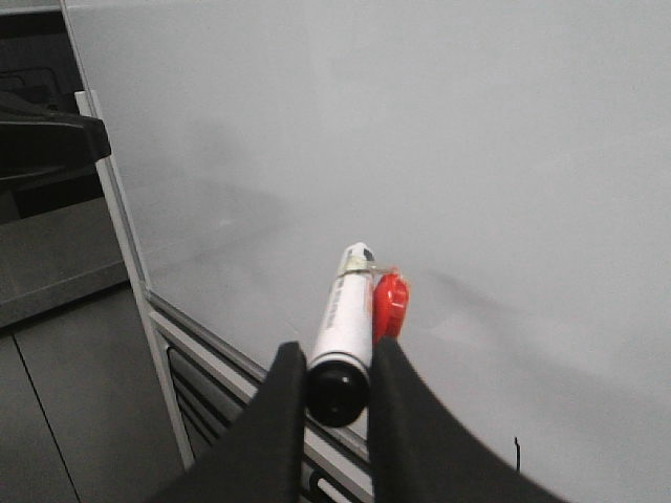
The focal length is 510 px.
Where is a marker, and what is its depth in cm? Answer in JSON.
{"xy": [339, 364], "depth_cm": 10.1}
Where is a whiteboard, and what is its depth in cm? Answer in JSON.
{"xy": [485, 140], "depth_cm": 25.8}
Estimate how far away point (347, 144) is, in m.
0.337
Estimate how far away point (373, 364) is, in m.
0.101
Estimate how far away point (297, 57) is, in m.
0.350
